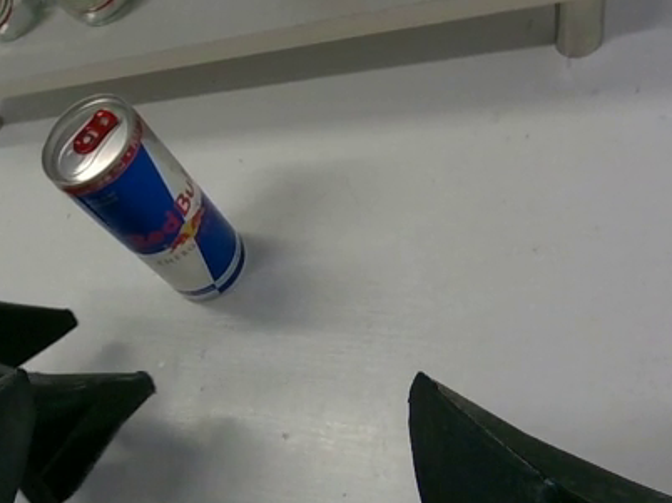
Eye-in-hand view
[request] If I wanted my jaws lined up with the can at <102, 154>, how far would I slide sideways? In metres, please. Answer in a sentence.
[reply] Laterally, the can at <102, 154> lies away from the gripper tips by 0.059 metres to the left.
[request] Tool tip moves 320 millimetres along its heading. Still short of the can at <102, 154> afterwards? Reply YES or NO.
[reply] NO
